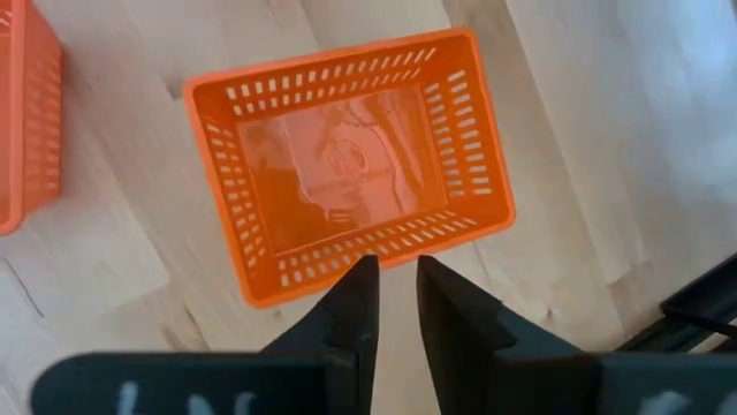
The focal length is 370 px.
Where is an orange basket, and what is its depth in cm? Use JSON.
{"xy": [347, 133], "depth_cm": 25.2}
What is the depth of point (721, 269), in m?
0.34
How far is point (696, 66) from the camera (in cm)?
32.2
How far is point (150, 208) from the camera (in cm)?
22.6
